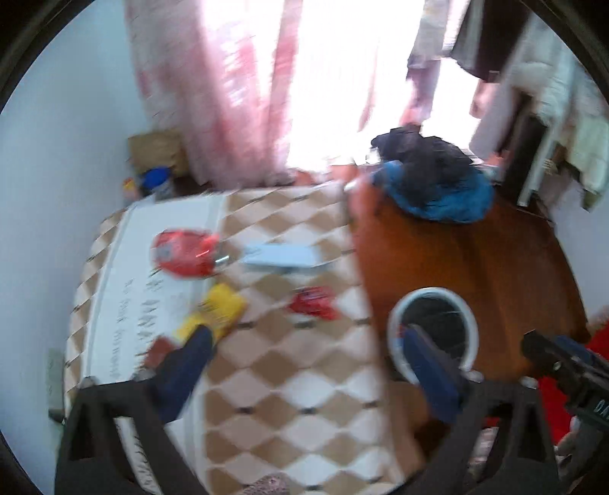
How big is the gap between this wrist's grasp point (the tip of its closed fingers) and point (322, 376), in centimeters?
20.0

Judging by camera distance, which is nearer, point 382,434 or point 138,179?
point 382,434

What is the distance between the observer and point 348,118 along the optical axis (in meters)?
0.909

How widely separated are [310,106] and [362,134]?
32.6 cm

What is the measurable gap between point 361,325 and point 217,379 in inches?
8.71

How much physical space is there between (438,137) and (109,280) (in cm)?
135.7

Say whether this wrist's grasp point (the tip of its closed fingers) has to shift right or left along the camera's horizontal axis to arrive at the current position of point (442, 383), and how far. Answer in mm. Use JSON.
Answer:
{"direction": "right", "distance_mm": 54}

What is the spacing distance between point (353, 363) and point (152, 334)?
314mm

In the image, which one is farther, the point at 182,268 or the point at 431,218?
the point at 431,218

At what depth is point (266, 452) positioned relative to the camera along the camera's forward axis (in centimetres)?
22.6

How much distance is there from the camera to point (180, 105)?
0.701 meters

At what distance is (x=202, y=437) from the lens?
229 millimetres

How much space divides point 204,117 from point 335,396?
0.872 m

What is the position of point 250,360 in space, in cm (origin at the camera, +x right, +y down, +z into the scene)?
(-7.5, 14.0, 29.6)

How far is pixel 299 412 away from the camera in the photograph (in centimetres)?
25.9

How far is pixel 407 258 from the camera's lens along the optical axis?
901 mm

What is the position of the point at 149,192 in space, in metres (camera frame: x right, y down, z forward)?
(-0.760, -0.325, 0.923)

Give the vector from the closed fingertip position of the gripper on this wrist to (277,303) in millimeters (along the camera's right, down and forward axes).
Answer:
(-41, 31, 211)

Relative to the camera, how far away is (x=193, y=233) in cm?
33.7

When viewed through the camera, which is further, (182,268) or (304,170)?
(304,170)

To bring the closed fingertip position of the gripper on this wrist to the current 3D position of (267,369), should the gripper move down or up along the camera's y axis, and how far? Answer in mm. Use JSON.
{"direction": "down", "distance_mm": 116}

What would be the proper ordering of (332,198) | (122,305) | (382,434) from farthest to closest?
1. (332,198)
2. (122,305)
3. (382,434)

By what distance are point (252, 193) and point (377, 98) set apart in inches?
31.22

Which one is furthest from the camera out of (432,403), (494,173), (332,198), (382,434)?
(494,173)

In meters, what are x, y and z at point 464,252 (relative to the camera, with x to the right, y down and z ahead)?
(0.762, -0.031, 0.922)

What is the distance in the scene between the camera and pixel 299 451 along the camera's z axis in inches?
9.00

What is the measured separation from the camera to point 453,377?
0.067 metres
